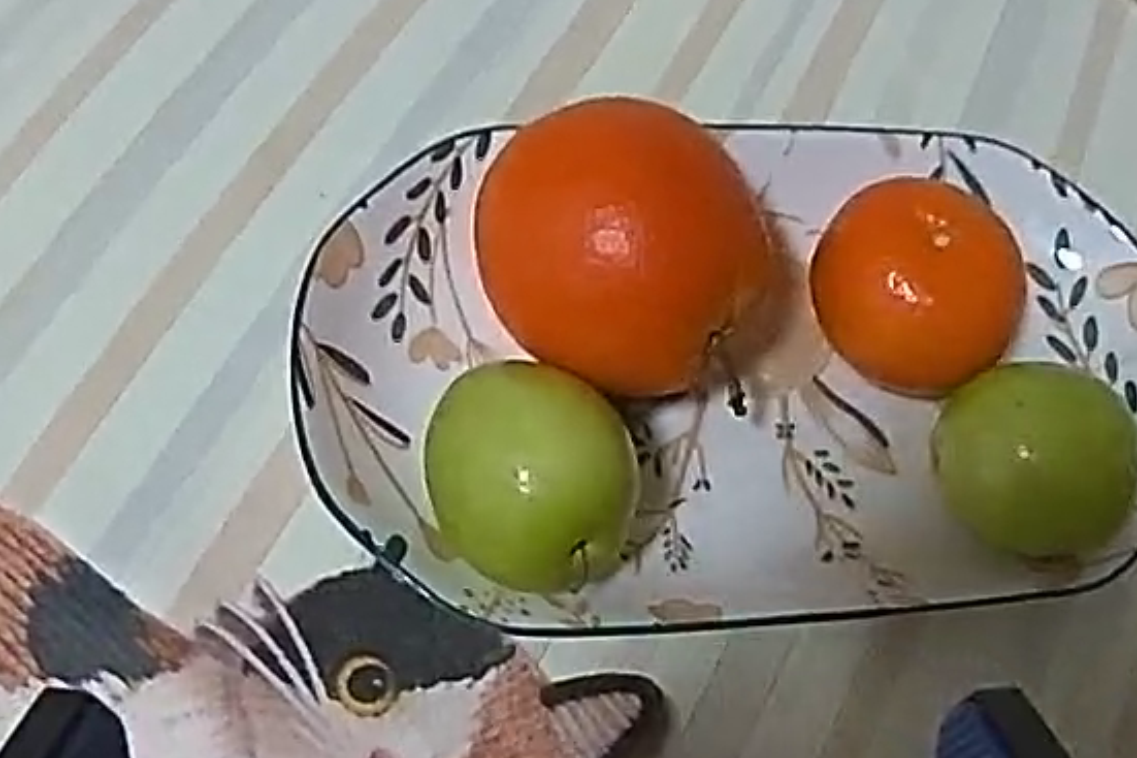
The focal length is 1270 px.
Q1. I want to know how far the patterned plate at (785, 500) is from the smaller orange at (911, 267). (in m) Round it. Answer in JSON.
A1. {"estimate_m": 0.08}

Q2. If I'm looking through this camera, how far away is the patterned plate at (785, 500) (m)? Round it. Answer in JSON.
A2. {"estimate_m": 0.36}

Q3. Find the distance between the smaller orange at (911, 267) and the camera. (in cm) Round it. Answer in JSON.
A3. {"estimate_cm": 34}

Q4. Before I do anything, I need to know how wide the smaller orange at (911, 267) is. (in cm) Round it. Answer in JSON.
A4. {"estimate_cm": 6}

